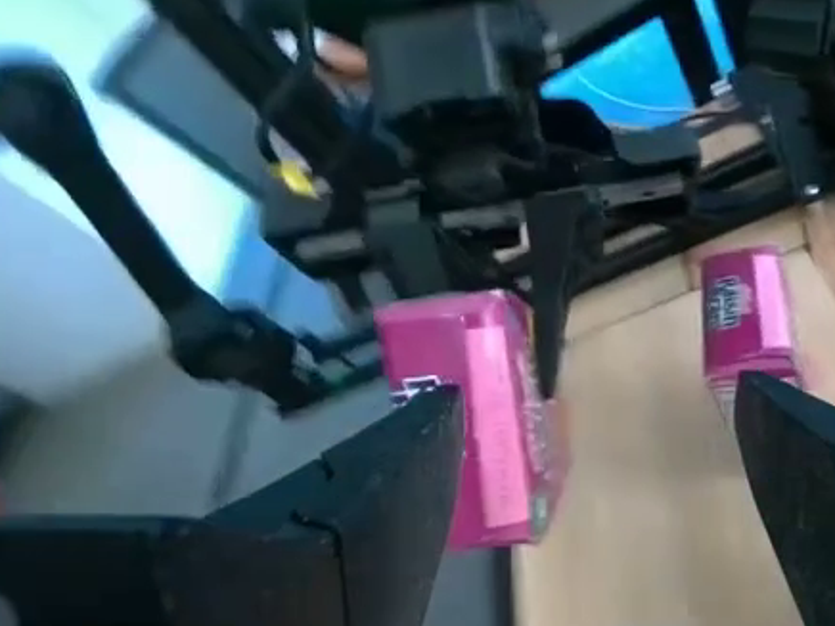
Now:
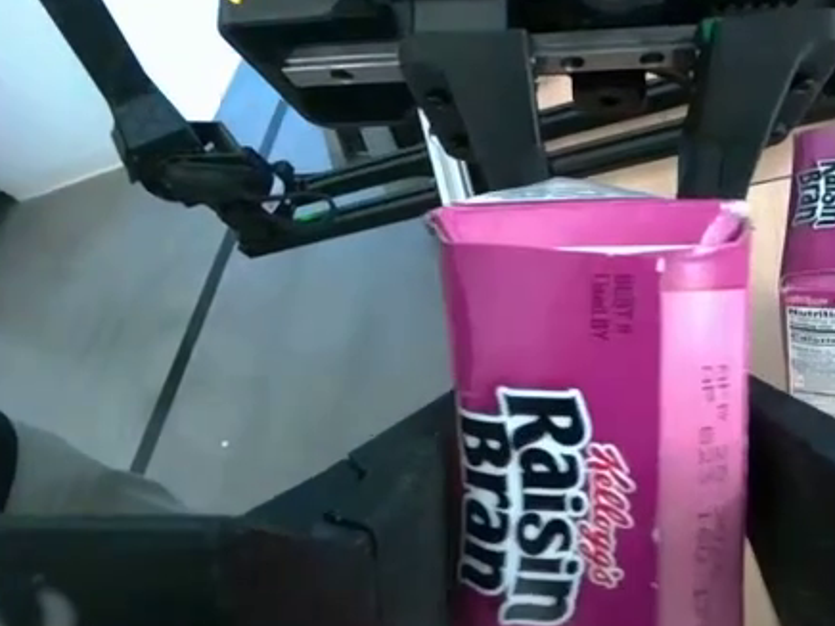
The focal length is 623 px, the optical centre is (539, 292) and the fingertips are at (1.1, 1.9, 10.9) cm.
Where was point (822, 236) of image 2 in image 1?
[727, 335]
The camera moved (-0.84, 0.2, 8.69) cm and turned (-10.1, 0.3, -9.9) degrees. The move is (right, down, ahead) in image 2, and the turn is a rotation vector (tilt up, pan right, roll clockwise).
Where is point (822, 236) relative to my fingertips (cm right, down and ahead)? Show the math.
In image 1: (727, 335)
Lens distortion: small
Corrected for the turn = (727, 335) rotated by (10.1, -0.3, 9.9) degrees = (723, 257)
Parallax in x = 723 - 822 = -99 px
Pixels from centre = 723 - 539 = 184 px
Depth = (focal length * move right - pixels from centre * move ahead) / parallax = (623 * (-0.84) - 184 * 8.69) / (-99) = (-523.32 - 1598.96) / (-99) = -2122.28 / (-99) = 21.4 cm
Right of the camera = (x - centre x) * depth / focal length = (822 - 539) * 21.4 / 623 = 9.7 cm
Down from the camera = (y - centre y) * depth / focal length = (236 - 292) * 21.4 / 623 = -1.9 cm
From the fingertips = (right, down, depth) - fingertips = (9.7, -1.9, 21.4) - (1.1, 1.9, 10.9) = (8.6, -3.8, 10.5) cm
Would the fingertips close on that exact spot? no
